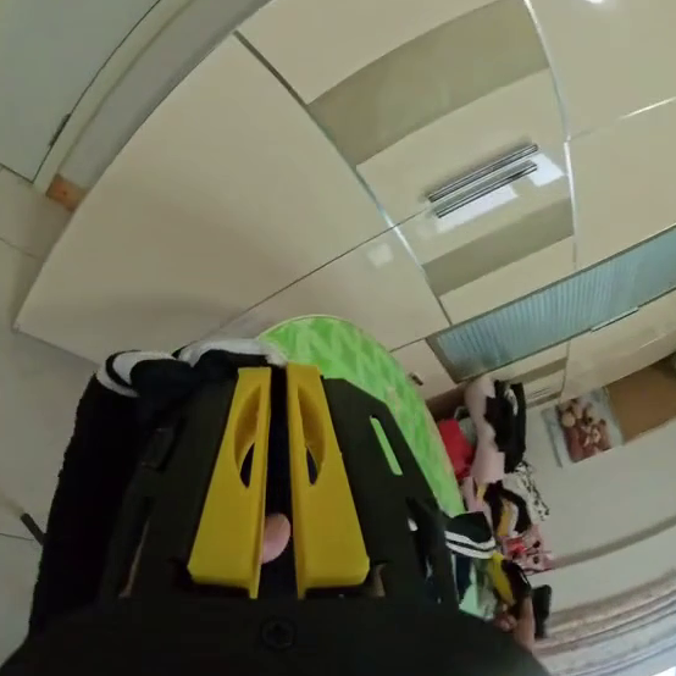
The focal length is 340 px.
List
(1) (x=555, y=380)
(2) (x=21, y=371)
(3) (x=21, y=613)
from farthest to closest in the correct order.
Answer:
(1) (x=555, y=380) > (2) (x=21, y=371) > (3) (x=21, y=613)

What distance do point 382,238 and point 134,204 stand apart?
616 millimetres

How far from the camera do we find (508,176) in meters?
0.764

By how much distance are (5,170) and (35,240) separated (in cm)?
46.4

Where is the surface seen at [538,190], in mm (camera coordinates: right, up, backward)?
(550, 393, -810)

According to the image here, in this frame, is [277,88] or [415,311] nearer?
[277,88]

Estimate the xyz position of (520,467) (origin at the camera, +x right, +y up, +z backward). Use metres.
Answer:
(1.311, -0.852, -2.143)

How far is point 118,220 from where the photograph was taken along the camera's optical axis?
0.665m

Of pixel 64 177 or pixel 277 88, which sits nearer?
pixel 277 88

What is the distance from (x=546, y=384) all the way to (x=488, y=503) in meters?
0.872

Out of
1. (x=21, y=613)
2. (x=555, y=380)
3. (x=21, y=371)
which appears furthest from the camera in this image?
(x=555, y=380)

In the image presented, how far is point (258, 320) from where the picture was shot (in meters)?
1.093

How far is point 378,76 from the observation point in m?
0.540

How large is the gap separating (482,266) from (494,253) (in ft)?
0.200

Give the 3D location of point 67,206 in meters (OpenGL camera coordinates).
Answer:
(-1.259, 0.685, -1.245)

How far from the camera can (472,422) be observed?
168.4cm

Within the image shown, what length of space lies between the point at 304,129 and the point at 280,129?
1.88 inches

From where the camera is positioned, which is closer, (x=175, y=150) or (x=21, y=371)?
(x=175, y=150)

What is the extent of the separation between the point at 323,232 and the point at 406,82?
15.95 inches

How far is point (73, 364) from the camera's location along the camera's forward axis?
3.515ft

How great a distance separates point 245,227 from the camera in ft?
2.568

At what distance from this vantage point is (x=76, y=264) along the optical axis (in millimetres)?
729

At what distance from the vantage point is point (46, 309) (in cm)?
82.9
